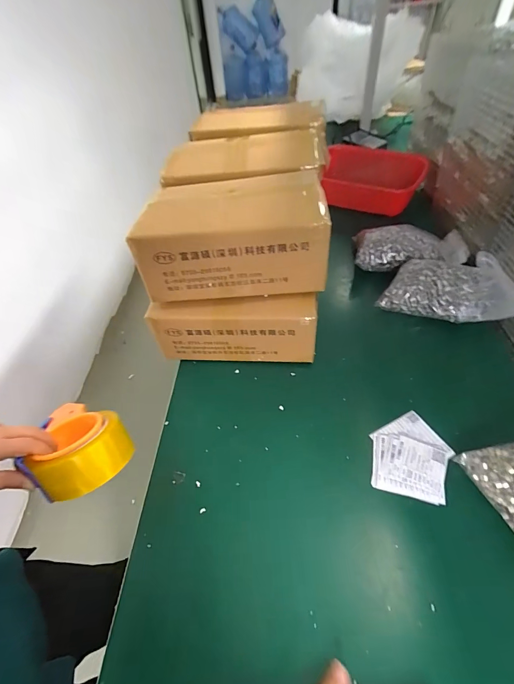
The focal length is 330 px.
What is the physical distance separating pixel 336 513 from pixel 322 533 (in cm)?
3.0

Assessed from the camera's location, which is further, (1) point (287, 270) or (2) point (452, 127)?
(2) point (452, 127)

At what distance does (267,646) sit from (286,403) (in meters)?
0.295

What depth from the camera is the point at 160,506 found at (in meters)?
0.402

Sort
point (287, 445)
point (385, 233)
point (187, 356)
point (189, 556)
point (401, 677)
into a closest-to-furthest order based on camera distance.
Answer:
1. point (401, 677)
2. point (189, 556)
3. point (287, 445)
4. point (187, 356)
5. point (385, 233)

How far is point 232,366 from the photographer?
566 millimetres

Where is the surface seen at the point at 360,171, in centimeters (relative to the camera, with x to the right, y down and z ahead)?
(31.2, -50.7, 103.8)

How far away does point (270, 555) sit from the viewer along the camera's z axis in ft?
1.226

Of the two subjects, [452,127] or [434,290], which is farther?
[452,127]

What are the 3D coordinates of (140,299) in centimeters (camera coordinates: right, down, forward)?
(-66.6, -23.3, 188.0)

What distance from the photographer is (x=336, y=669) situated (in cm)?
27.4

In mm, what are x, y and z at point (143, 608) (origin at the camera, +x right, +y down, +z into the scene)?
(-129, 304, 341)

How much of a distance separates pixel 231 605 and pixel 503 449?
380 mm

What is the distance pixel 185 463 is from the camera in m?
0.447

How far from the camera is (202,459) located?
45.0cm

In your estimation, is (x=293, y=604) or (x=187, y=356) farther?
(x=187, y=356)

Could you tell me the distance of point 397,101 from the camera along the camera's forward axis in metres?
1.293

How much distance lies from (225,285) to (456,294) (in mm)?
397

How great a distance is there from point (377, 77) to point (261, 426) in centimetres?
130.5

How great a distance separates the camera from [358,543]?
0.364 meters

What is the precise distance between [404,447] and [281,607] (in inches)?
9.84

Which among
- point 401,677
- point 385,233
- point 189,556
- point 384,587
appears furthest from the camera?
point 385,233

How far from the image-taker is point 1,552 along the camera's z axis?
41.3 cm
